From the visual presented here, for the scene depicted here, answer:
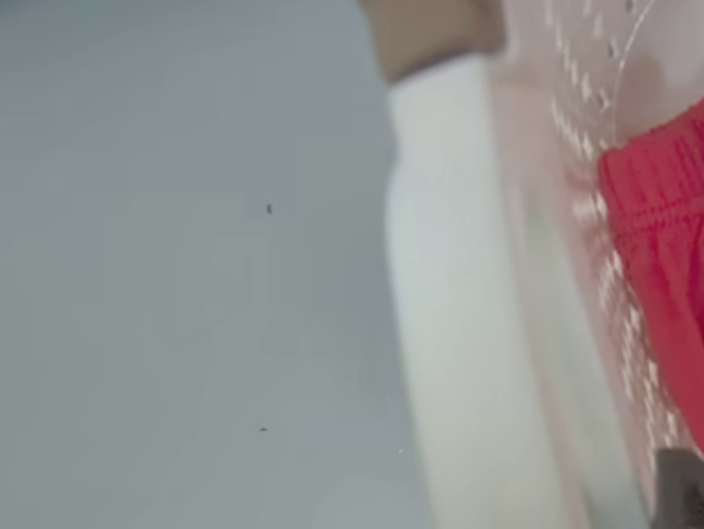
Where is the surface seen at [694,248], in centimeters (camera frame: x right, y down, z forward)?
(5.3, -0.3, 13.0)

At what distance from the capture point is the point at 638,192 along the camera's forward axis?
13.2 cm

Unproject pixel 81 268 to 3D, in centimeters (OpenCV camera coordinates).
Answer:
(-7.1, 0.2, 27.2)

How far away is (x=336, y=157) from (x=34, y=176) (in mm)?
84

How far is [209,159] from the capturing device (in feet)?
0.858

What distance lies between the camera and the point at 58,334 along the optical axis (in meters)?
0.273

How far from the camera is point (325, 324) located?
0.252 metres

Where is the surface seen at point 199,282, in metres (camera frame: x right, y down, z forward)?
(-0.040, 0.006, 0.263)

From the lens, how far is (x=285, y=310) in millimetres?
256

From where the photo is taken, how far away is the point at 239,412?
0.849ft

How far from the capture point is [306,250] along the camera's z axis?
254mm

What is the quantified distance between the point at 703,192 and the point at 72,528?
0.211 meters

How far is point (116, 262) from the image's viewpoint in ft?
0.882

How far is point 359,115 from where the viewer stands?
0.247 metres

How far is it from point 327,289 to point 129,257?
0.182ft
